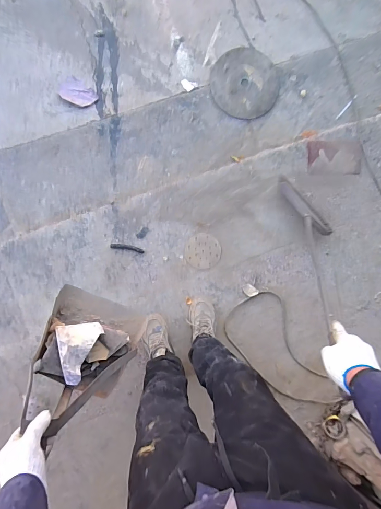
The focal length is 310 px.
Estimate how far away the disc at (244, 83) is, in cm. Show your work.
Edges: (245, 47), (245, 120)
Real size ≈ 29.1 cm
Size in the image = 120 - 47 = 73 px
Distance = focal length × real size / size in the image = 310 × 29.1 / 73 = 123.6 cm
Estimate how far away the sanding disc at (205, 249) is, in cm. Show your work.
Edges: (184, 251), (221, 251)
Real size ≈ 14.8 cm
Size in the image = 221 - 184 = 37 px
Distance = focal length × real size / size in the image = 310 × 14.8 / 37 = 124.0 cm
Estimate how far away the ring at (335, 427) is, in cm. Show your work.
Edges: (326, 417), (342, 439)
Real size ≈ 10.8 cm
Size in the image = √((342 - 326)² + (439 - 417)²) = 27 px
Distance = focal length × real size / size in the image = 310 × 10.8 / 27 = 124.0 cm
